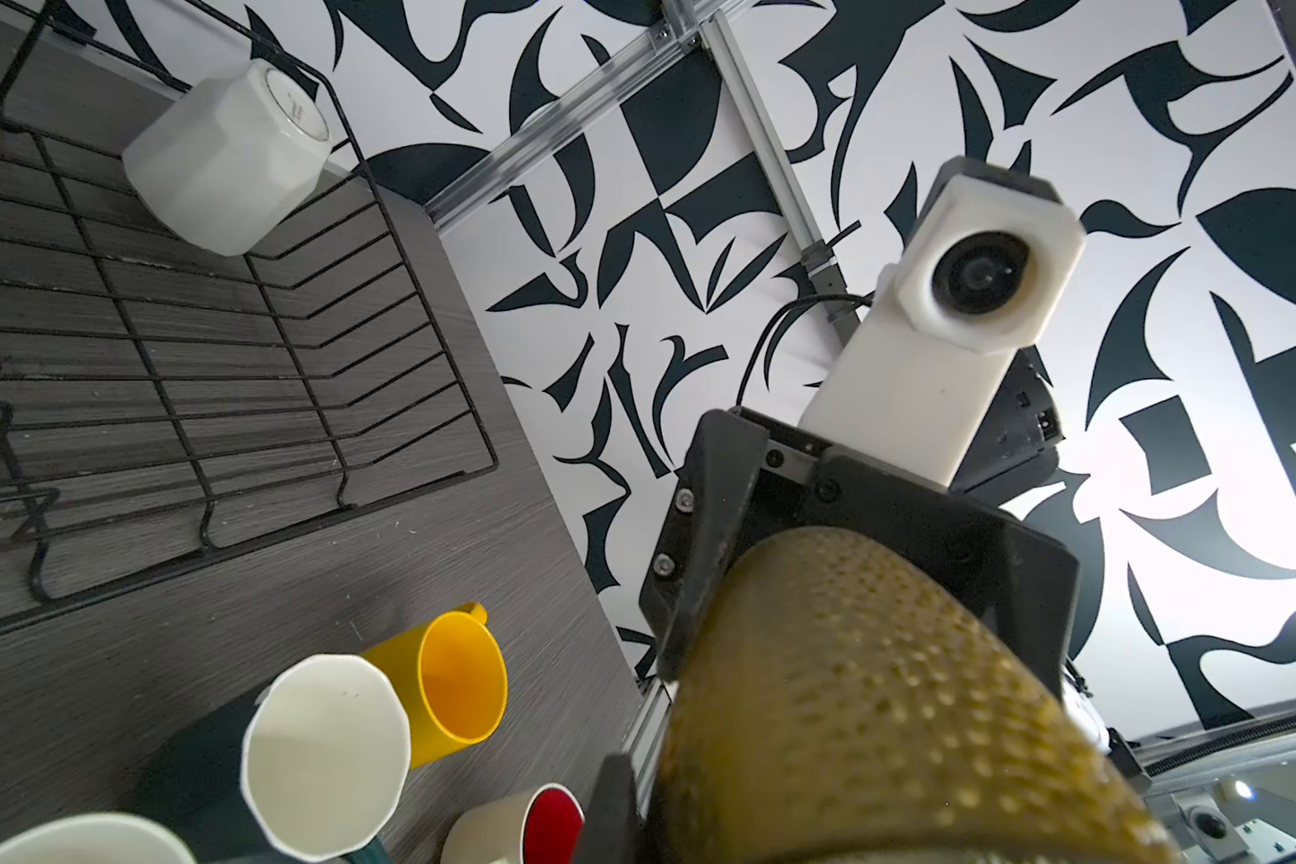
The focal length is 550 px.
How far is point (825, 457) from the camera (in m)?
0.17
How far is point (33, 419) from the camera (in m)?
0.29
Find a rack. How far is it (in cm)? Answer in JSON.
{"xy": [116, 407], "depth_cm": 33.0}
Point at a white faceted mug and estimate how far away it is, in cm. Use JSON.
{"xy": [226, 159], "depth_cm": 35.6}
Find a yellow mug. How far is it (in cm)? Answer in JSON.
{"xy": [441, 662], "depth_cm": 41.1}
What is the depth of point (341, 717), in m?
0.30
